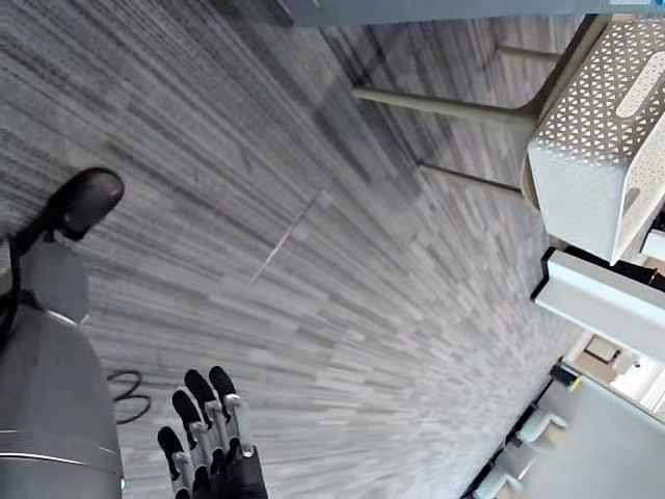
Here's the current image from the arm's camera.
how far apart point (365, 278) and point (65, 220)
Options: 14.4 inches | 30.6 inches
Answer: 30.6 inches
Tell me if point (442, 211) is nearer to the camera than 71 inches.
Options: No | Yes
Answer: Yes
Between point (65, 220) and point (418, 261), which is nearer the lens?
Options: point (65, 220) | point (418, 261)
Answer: point (65, 220)
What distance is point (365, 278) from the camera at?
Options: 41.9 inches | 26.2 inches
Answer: 41.9 inches
